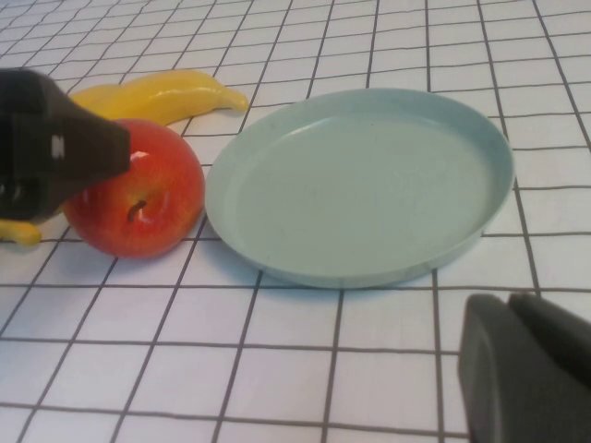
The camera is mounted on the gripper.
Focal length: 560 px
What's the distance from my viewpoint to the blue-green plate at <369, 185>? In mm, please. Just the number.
366
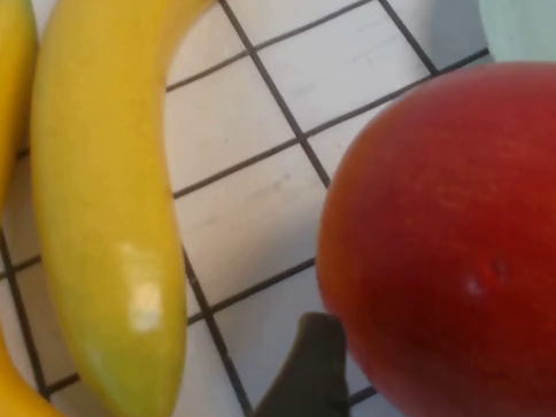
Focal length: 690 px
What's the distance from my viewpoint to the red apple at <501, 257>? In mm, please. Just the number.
104
